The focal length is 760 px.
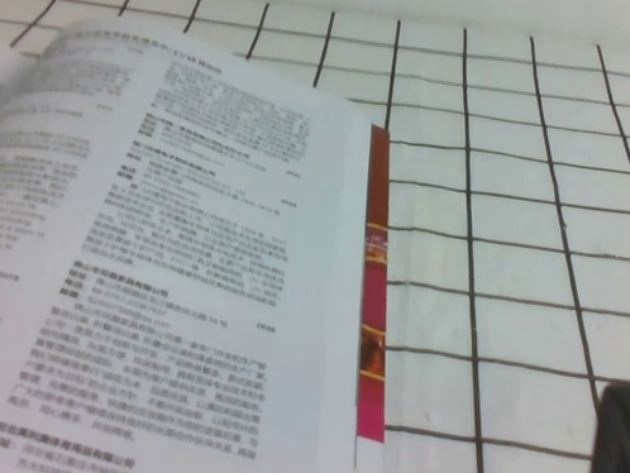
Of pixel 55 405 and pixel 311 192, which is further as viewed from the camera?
pixel 311 192

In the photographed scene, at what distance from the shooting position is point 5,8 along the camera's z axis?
1.721 ft

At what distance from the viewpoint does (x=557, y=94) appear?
488 mm

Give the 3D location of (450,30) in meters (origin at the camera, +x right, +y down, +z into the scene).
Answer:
(0.097, -0.147, 0.544)

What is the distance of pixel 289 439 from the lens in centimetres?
26.8

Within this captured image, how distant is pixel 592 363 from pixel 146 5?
0.387 meters

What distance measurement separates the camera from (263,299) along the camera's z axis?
1.038 feet

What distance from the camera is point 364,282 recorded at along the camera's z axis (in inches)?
13.07

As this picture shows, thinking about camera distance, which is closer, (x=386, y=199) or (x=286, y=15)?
(x=386, y=199)

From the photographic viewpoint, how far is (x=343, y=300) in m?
0.320

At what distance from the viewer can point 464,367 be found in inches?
12.19

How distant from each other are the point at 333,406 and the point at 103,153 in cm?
16.1

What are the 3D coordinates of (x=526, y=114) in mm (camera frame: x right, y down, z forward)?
(130, -75, 467)

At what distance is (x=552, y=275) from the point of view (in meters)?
0.357

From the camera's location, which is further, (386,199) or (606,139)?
(606,139)

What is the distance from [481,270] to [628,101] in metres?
0.208

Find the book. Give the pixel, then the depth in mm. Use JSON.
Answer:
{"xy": [162, 270], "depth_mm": 318}

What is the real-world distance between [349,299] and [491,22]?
0.308m
